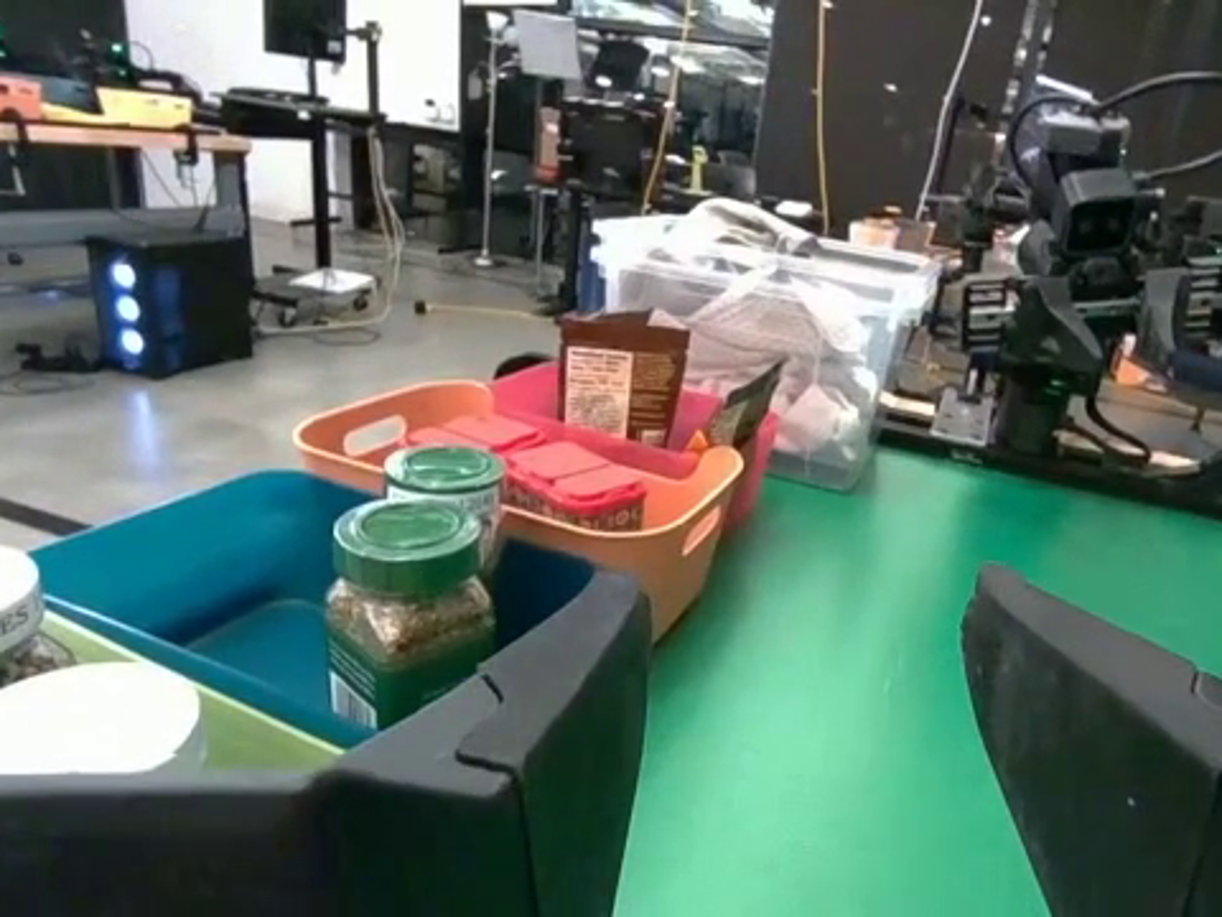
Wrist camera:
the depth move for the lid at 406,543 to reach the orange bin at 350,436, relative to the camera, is farther
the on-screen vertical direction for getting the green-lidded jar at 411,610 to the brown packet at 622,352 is up
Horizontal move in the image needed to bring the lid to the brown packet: right.
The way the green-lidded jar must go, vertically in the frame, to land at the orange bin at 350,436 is up.
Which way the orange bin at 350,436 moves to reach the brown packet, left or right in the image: right.
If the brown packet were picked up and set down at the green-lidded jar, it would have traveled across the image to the left.
